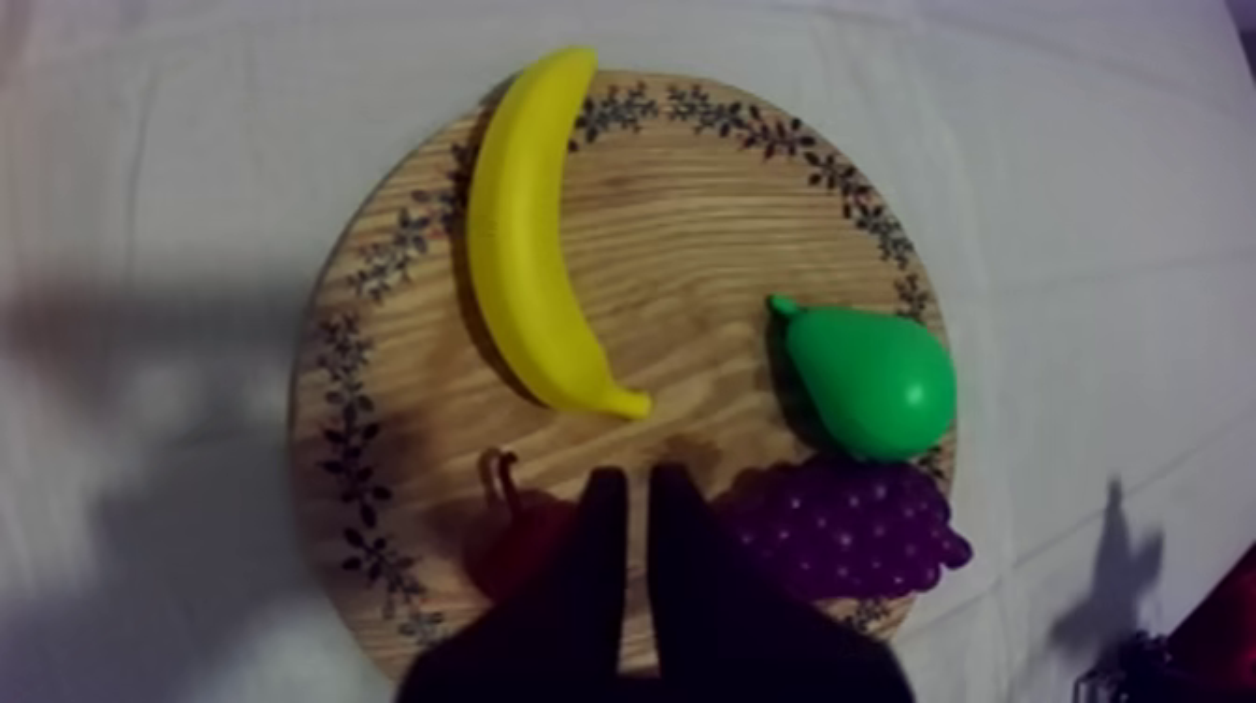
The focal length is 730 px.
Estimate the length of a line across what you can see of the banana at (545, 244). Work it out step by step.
Real size ~ 13.6 cm
Opposite edges: (518, 75), (572, 409)
Size in pixels = sqrt((572 - 518)**2 + (409 - 75)**2) = 338 px
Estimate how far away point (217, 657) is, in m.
0.24
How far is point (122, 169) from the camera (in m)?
0.24
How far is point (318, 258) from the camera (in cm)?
27.4
